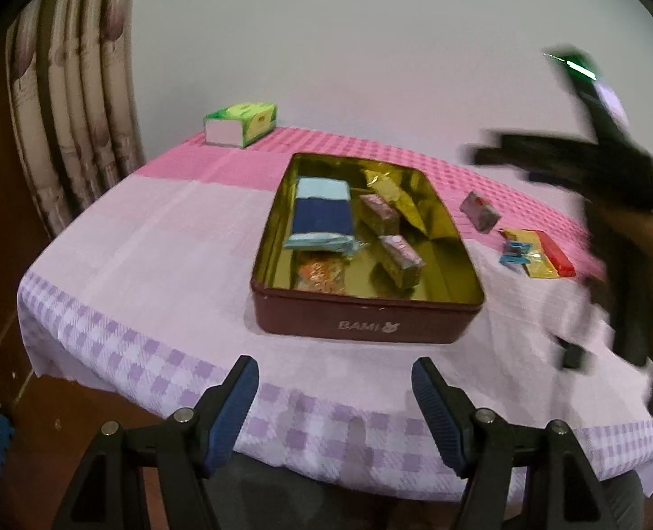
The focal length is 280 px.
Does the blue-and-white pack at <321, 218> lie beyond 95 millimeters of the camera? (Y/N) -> Y
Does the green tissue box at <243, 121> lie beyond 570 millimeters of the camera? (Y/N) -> N
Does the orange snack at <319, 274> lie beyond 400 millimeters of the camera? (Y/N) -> N
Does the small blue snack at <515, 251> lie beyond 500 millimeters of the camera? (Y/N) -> N
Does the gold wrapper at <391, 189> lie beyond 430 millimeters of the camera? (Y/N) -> N
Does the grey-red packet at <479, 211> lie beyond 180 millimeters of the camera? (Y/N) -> Y
